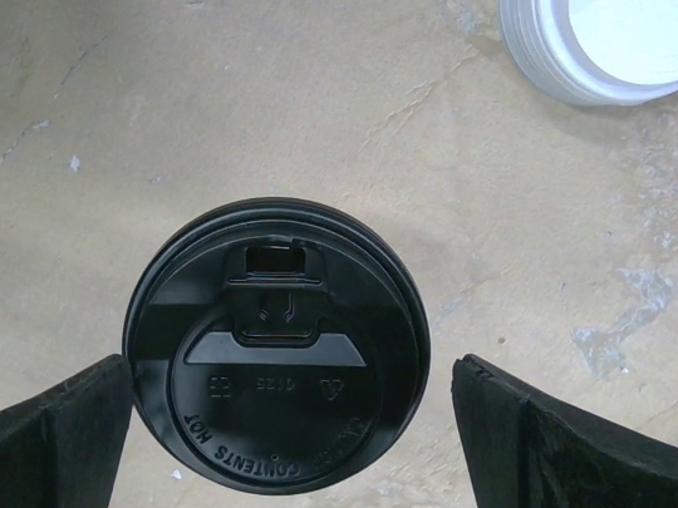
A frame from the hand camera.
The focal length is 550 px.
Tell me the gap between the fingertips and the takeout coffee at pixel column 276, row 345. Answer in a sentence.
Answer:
The gap between the jaw tips and the takeout coffee at pixel column 276, row 345 is about 0.7 centimetres.
